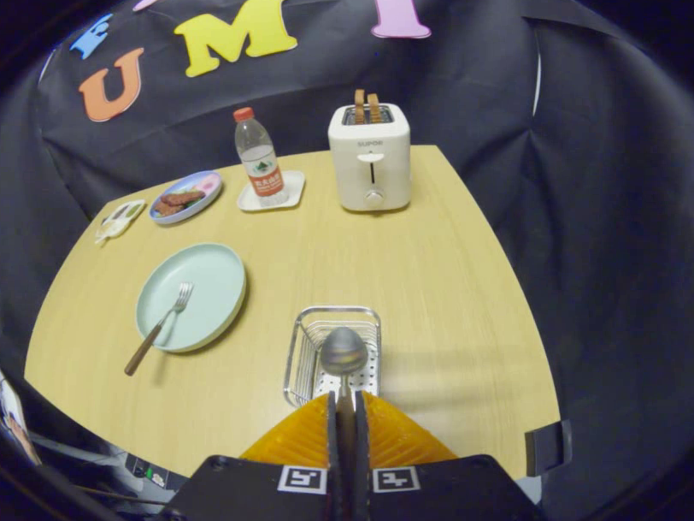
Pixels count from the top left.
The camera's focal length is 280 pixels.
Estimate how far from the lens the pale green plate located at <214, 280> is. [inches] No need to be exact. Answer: It's about 16 in away.
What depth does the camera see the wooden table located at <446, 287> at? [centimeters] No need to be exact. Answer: It's about 35 cm away.
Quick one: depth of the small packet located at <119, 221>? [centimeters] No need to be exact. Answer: Close to 59 cm.
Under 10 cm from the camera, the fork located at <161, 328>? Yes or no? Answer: no
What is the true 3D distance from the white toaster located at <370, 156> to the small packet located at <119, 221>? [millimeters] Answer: That's roughly 735 mm.
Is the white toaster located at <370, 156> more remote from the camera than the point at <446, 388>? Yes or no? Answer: yes
